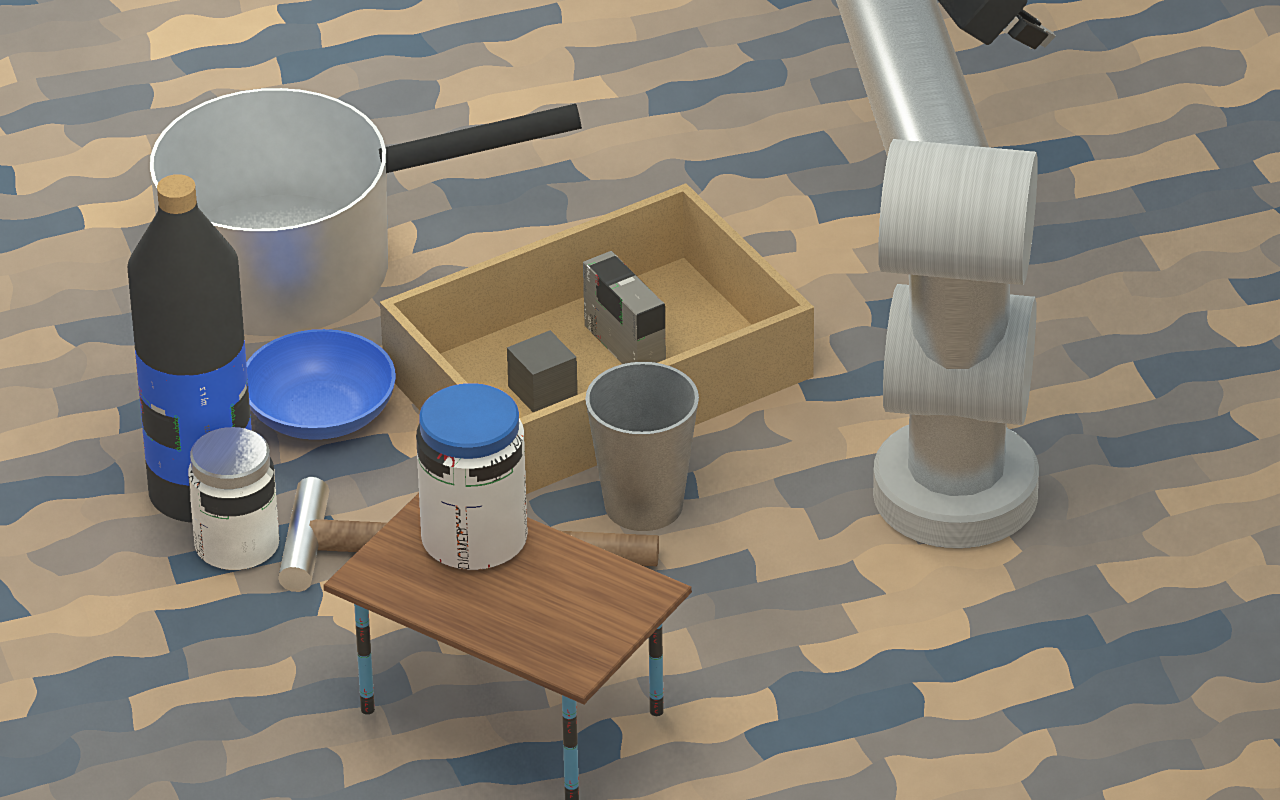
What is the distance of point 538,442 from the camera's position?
4363mm

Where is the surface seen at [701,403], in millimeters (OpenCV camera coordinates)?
(51, 3, 4443)

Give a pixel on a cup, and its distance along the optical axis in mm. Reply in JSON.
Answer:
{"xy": [642, 441], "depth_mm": 4275}

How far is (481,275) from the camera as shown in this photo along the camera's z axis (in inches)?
177.20

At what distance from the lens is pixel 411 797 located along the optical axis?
411.8 centimetres

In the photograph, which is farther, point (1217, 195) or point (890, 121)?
point (1217, 195)

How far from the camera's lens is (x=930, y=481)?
4.33 meters

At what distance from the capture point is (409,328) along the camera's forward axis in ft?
14.56

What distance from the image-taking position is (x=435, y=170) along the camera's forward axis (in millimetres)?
4726

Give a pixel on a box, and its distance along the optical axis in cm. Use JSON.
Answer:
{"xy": [623, 311], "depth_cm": 447.0}

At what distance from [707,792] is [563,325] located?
0.58m

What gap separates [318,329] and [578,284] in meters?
0.23

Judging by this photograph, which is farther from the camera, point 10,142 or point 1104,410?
point 10,142

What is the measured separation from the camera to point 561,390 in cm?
446.6

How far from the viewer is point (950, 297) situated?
4158 millimetres

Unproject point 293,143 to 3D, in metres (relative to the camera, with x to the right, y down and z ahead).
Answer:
(-0.300, -0.222, 4.660)

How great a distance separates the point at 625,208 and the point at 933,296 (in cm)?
46.7

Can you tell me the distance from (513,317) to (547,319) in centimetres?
3.0

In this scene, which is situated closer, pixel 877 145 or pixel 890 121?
pixel 890 121
